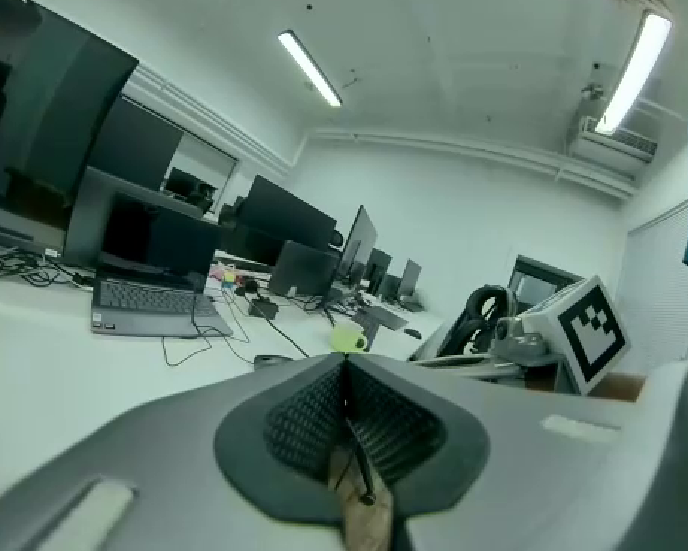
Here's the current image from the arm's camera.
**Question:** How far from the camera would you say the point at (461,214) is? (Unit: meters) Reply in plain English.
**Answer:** Depth: 2.58 m.

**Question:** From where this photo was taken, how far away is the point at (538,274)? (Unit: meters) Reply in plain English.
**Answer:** Around 2.19 m.

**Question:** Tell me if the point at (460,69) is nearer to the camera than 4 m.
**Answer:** yes

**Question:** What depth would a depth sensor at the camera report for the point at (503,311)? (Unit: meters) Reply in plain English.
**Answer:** Depth: 0.80 m.

